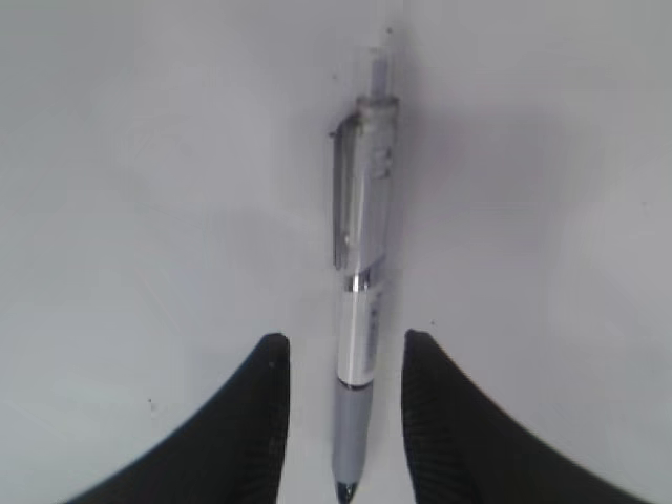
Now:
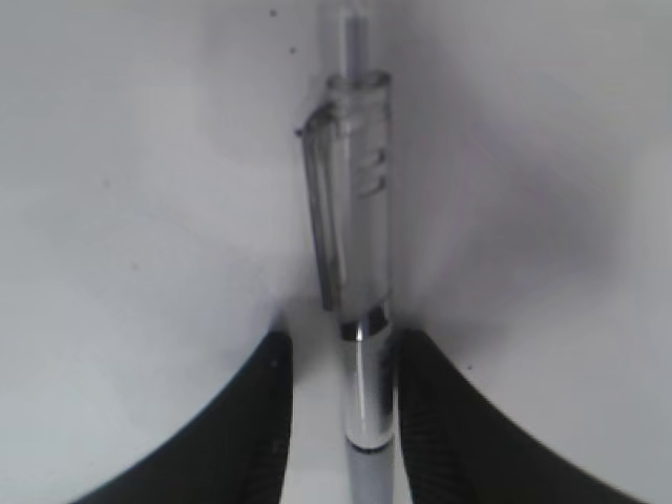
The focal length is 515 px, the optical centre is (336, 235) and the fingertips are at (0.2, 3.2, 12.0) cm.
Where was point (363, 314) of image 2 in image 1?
[362, 271]
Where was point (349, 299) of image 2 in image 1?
[353, 259]
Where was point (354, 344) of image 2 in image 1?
[352, 295]
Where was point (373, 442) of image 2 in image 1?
[357, 380]
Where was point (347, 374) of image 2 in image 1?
[343, 323]
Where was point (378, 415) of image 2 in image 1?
[364, 356]
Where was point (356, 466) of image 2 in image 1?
[342, 401]
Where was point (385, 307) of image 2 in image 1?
[378, 268]
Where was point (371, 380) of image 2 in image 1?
[361, 326]
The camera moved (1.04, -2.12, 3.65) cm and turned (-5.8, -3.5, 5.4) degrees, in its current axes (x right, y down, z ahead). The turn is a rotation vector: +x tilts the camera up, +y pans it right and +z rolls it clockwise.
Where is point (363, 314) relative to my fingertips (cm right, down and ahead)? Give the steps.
Match in image 1: (362, 271)
Lens distortion: small
Without the rotation = (362, 271) rotated by (5.8, 3.5, -5.4) degrees = (394, 215)
Shift in y = 215 − 314 = -99 px
Pixels from centre = 215 − 235 = -20 px
Depth = (focal length × move down − pixels from centre × move ahead) / shift = (515 × (-2.12) − (-20) × 3.65) / (-99) = (-1091.8 − (-73)) / (-99) = -1018.8 / (-99) = 10.3 cm
Right of the camera = (x − centre x) × depth / focal length = (363 − 336) × 10.3 / 515 = 0.5 cm
Down from the camera = (y − centre y) × depth / focal length = (314 − 235) × 10.3 / 515 = 1.6 cm
From the fingertips = (right, down, depth) − fingertips = (0.5, 1.6, 10.3) − (0.2, 3.2, 12.0) = (0.3, -1.6, -1.7) cm
Would closing now pinch that exact spot? no
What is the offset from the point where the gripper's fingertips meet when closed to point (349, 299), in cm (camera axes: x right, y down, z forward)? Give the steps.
Match in image 1: (353, 259)
Lens distortion: small
Without the rotation = (353, 259) rotated by (5.8, 3.5, -5.4) degrees = (384, 204)
Shift in y = 204 − 299 = -95 px
Pixels from centre = 204 − 235 = -31 px
Depth = (focal length × move down − pixels from centre × move ahead) / shift = (515 × (-2.12) − (-31) × 3.65) / (-95) = (-1091.8 − (-113.15)) / (-95) = -978.65 / (-95) = 10.3 cm
Right of the camera = (x − centre x) × depth / focal length = (349 − 336) × 10.3 / 515 = 0.3 cm
Down from the camera = (y − centre y) × depth / focal length = (299 − 235) × 10.3 / 515 = 1.3 cm
From the fingertips = (right, down, depth) − fingertips = (0.3, 1.3, 10.3) − (0.2, 3.2, 12.0) = (0.1, -1.9, -1.7) cm
Would closing now pinch that exact spot? no
